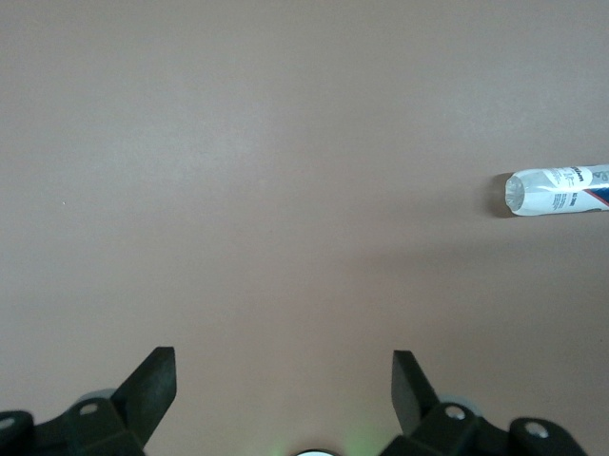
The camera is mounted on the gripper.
Prompt: What's the depth to point column 416, row 435? No need to be exact.
Response: The camera is separated from point column 416, row 435 by 0.14 metres.

Prompt: Estimate the camera's range to point column 313, row 104. No need to be exact.
Response: Point column 313, row 104 sits 0.61 metres from the camera.

Prompt: Is it the case that point column 586, row 320 lies farther from the camera than point column 554, row 170? (Y/N)
Response: Y

